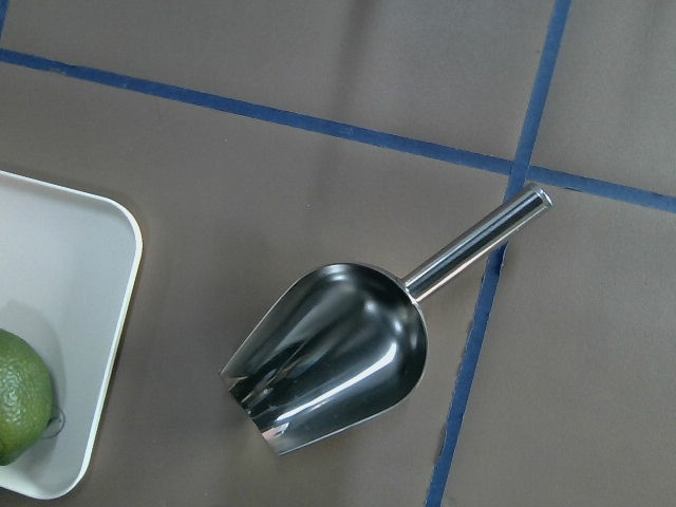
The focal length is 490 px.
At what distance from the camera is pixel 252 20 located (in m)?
0.348

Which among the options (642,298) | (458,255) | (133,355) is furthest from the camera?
(133,355)

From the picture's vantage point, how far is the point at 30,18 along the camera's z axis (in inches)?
14.48

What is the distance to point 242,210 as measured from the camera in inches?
13.71

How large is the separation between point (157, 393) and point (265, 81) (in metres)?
0.237

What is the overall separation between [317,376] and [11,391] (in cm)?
20.3

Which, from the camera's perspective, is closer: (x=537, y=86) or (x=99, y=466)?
(x=537, y=86)

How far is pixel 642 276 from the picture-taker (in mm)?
318

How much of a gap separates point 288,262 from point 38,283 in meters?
0.188

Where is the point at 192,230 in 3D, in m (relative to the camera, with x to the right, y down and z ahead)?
(-0.106, -0.015, 0.352)

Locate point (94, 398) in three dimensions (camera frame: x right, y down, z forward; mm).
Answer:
(-179, 107, 356)

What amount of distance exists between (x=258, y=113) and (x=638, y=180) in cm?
26.0

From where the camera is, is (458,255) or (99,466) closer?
(458,255)

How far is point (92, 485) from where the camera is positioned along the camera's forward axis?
0.360 metres

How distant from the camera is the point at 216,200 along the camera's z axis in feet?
1.150

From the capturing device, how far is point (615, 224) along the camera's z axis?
1.050 ft

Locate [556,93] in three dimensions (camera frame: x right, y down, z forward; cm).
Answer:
(14.4, -10.5, 32.5)

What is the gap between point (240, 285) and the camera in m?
0.348

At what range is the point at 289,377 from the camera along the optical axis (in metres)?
0.316

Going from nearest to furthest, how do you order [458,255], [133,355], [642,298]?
[458,255] < [642,298] < [133,355]

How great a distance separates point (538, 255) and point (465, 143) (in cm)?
8.9

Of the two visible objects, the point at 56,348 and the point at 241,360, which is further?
the point at 56,348

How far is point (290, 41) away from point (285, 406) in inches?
9.90
